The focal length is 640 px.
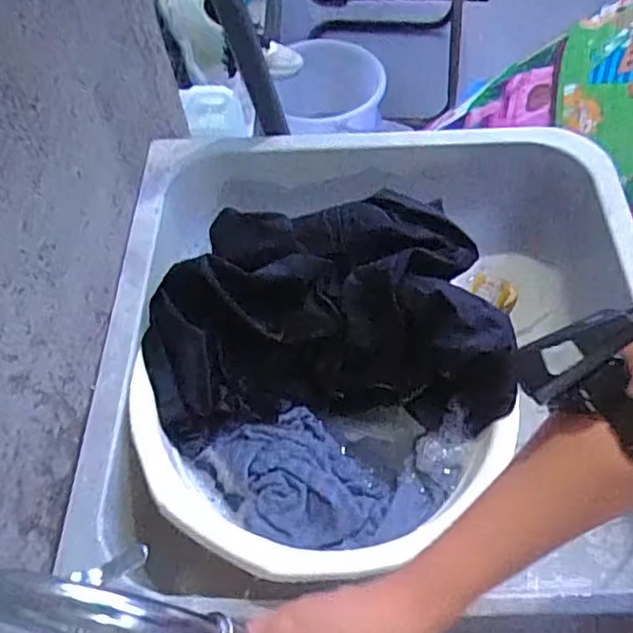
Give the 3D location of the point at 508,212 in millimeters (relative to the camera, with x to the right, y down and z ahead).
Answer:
(249, -135, 828)

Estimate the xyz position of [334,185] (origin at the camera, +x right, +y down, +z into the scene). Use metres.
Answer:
(0.023, -0.167, 0.824)

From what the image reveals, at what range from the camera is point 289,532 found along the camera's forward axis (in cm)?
58.4

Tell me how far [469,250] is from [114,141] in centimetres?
40.0

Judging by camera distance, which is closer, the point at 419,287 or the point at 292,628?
the point at 292,628

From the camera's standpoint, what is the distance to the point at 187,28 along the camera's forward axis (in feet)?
4.324

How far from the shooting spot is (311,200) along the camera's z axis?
0.836m

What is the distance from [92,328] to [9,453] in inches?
6.90

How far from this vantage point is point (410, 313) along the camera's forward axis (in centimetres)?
61.3

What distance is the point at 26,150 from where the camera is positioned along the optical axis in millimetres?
524

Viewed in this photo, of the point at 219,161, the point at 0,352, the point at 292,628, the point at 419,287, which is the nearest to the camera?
the point at 292,628

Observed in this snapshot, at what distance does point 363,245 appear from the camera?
26.02 inches

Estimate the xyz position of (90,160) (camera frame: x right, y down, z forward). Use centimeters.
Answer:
(-22.3, -15.5, 64.7)

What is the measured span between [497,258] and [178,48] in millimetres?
901

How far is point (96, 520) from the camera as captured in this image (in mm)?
546

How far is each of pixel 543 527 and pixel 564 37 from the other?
1.111 meters

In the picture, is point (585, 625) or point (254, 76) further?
point (254, 76)

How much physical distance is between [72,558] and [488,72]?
104.52 inches

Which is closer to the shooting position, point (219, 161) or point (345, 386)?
point (345, 386)

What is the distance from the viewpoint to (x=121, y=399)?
625mm

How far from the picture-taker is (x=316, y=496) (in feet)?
1.962

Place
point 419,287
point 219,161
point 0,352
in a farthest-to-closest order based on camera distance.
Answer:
point 219,161
point 419,287
point 0,352

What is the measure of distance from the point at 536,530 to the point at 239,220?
0.433 meters
